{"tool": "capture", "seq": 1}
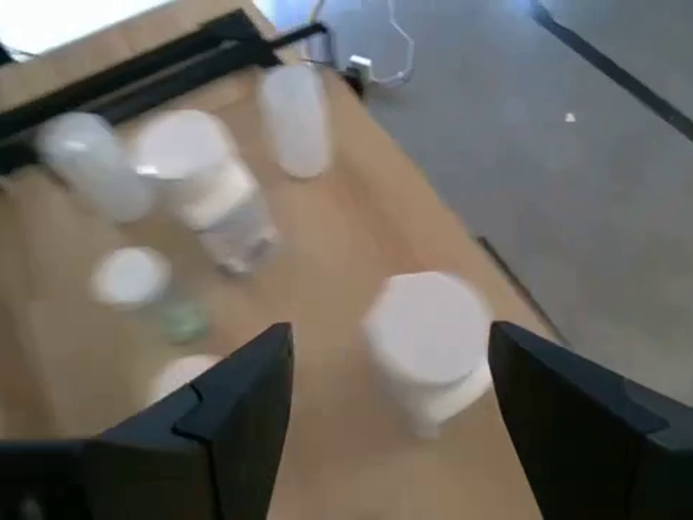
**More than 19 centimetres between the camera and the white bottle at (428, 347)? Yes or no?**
no

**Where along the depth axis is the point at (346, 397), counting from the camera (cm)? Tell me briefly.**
Looks like 23 centimetres.

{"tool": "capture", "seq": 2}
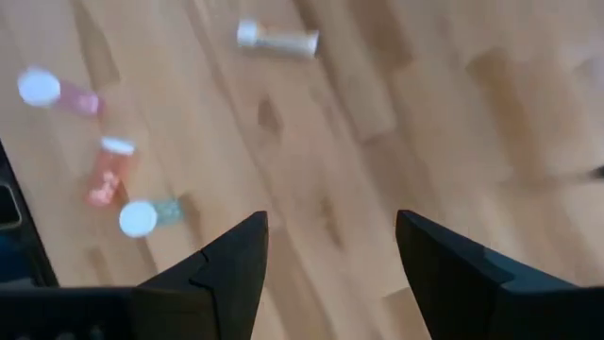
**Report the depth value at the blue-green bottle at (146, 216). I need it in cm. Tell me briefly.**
About 23 centimetres.

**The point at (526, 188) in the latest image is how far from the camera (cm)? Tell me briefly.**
About 29 centimetres.

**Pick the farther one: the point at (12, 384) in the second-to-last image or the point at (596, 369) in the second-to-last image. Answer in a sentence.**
I think the point at (12, 384) in the second-to-last image.

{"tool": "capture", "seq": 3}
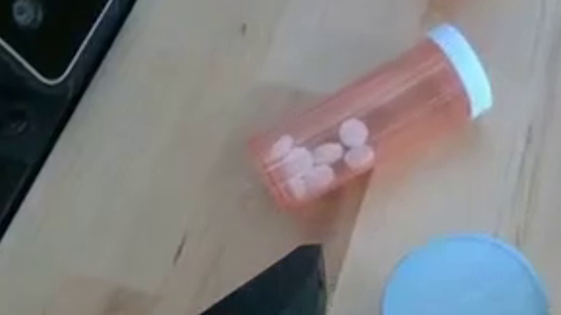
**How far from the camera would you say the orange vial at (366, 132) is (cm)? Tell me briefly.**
Estimated at 17 centimetres.

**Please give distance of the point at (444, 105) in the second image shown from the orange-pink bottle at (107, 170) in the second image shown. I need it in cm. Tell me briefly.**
Best guess: 32 centimetres.

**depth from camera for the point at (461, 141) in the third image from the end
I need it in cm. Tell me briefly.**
154 centimetres, roughly.

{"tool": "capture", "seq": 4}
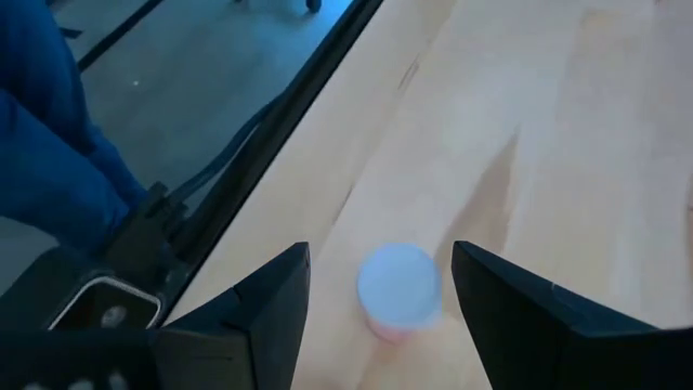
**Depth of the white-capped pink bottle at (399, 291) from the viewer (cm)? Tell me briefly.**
11 centimetres from the camera.

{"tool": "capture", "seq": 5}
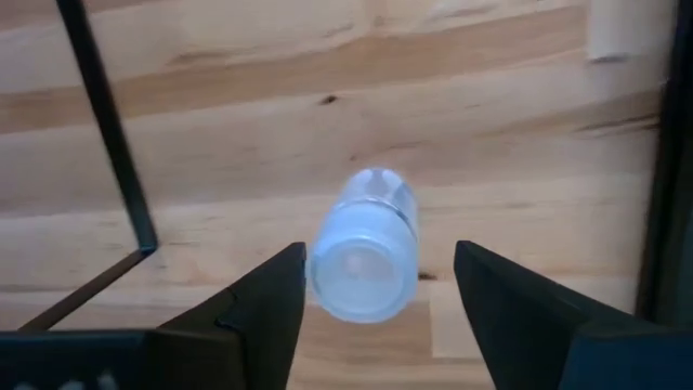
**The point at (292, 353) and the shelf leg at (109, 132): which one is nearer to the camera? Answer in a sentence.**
It looks like the point at (292, 353) is nearer.

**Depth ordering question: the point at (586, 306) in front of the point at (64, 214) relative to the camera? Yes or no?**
yes

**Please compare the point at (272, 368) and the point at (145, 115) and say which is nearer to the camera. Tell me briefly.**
the point at (272, 368)

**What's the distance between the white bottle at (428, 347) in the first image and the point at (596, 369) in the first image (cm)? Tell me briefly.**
7 centimetres or so.

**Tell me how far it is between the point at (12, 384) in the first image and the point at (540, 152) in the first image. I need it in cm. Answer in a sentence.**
I'd say 150 centimetres.

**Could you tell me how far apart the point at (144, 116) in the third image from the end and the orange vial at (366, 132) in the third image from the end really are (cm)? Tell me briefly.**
About 7 centimetres.

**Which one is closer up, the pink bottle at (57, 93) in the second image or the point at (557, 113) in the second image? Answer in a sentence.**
The pink bottle at (57, 93) in the second image is nearer the lens.

